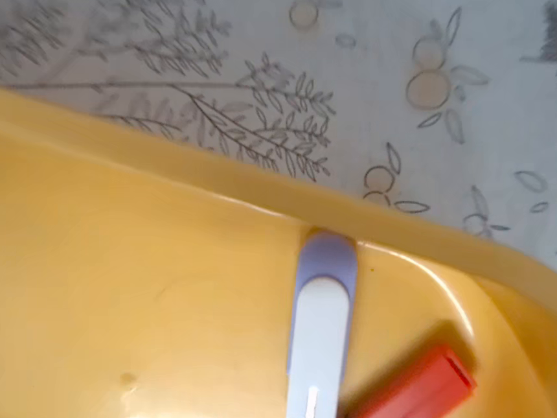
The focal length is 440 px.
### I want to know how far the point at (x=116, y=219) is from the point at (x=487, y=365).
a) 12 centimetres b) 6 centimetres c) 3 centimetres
a

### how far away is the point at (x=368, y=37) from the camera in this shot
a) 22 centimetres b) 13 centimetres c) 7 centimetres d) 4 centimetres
b

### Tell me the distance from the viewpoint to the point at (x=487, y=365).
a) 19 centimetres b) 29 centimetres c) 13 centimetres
c

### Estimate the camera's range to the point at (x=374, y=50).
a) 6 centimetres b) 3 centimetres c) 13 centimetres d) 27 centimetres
c

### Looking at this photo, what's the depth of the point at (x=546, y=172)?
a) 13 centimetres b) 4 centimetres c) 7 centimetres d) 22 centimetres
a

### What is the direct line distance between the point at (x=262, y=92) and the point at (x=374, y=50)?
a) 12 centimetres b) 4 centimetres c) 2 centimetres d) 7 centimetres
b

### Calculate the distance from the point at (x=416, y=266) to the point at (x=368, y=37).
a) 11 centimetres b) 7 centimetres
b

